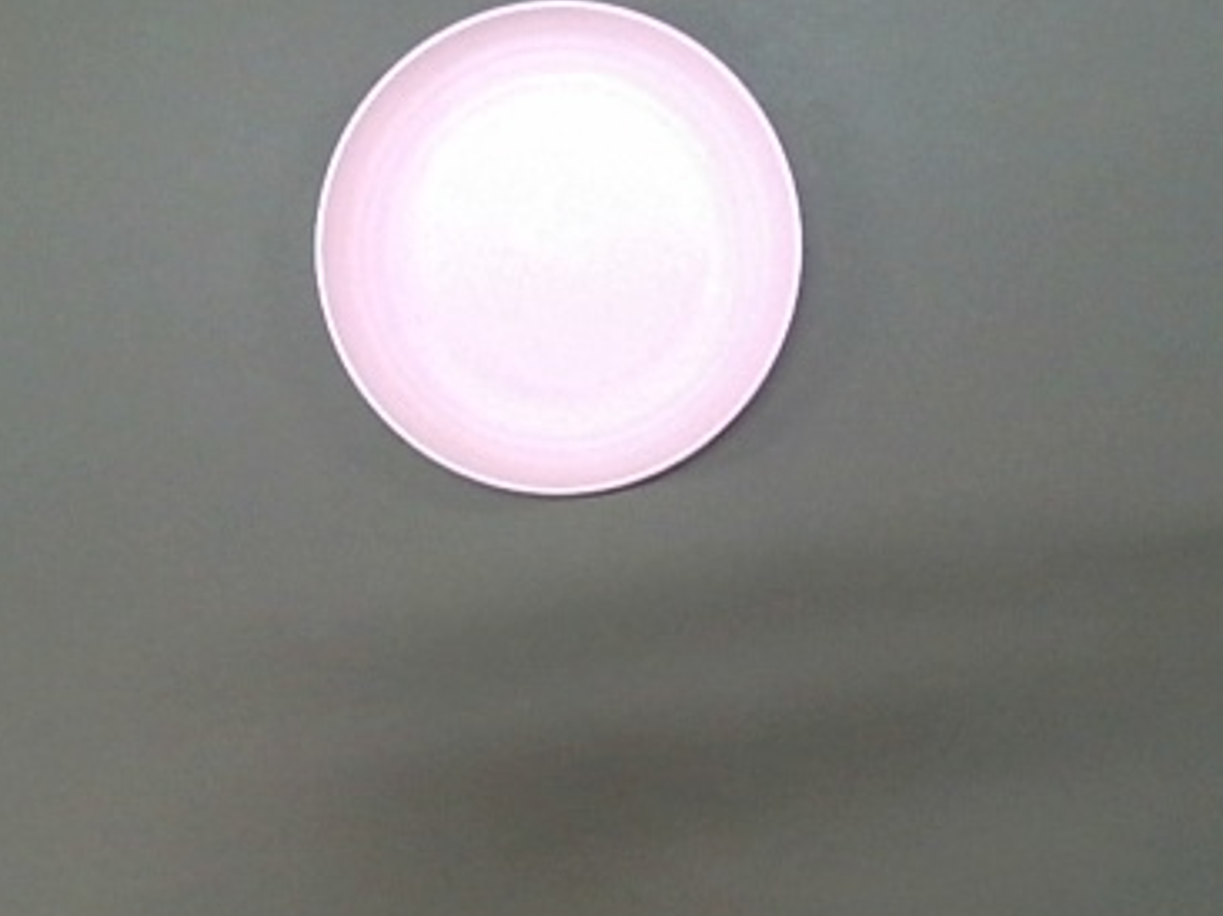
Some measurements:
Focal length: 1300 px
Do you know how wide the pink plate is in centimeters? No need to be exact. I'd say 20 cm.
